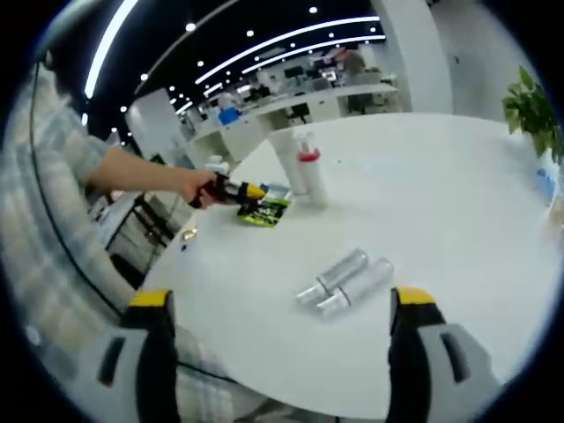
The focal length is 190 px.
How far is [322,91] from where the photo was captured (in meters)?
2.753

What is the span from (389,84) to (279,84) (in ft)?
10.189

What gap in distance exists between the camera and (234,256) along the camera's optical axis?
1.269 feet

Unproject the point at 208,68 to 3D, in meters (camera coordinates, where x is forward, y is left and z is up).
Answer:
(3.823, 2.129, 4.089)

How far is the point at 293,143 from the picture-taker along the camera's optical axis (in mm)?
340

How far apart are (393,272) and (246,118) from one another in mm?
2815

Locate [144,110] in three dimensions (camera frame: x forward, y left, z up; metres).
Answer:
(2.945, 3.253, 2.347)

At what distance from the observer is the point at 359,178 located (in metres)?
0.444

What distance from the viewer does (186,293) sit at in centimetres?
33.9

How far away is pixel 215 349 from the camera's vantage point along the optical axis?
22.5cm

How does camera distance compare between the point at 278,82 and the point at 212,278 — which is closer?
the point at 212,278

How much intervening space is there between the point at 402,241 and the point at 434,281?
0.316ft

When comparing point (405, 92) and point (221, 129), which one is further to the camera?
point (221, 129)

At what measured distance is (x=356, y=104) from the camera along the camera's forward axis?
2.537 m

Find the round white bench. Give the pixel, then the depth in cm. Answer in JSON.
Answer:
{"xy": [423, 211], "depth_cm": 29.1}

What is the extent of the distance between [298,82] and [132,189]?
5595 millimetres

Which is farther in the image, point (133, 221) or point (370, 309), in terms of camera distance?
point (133, 221)

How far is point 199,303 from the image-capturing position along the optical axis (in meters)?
0.309
